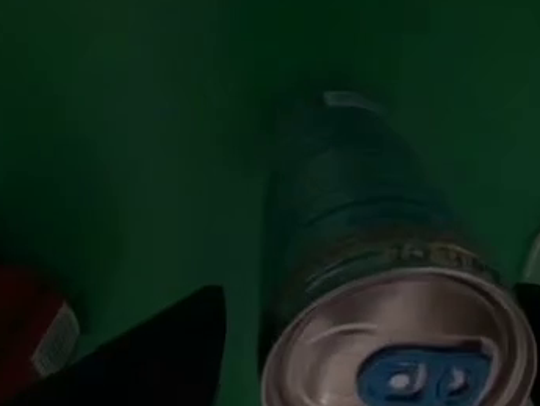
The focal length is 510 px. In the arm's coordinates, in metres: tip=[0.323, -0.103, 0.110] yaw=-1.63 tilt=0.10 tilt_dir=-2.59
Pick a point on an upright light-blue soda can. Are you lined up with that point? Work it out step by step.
Upright light-blue soda can: at (390, 323)
Where the gripper would land: (355, 303)
Offset right in the image ≈ 0.002 m
Offset up in the image ≈ 0.009 m (measured in the arm's xy plane; from this camera angle, the point appears below the landing spot)
Image right, in the arm's axes = (cos(yaw), sin(yaw)) = (cos(-1.63), sin(-1.63)) = (-0.059, -0.998)
Image up, in the arm's axes = (-sin(yaw), cos(yaw)) = (0.998, -0.059)
Move = offset right · image right + offset up · image up = 0.002 · (-0.059, -0.998) + 0.009 · (0.998, -0.059) = (0.009, -0.003) m
New position = tip + move = (0.323, -0.103) + (0.009, -0.003) = (0.332, -0.106) m
Length of the move = √(0.009² + (-0.003)²) = 0.009 m
Lined up (within 0.02 m)? 0.009 < 0.02, so yes
